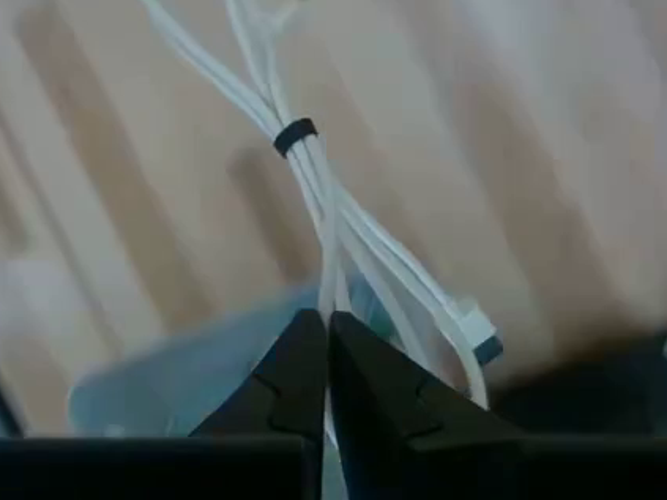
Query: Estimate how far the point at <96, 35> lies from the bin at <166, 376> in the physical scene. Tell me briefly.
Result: Best guess: 228 millimetres.
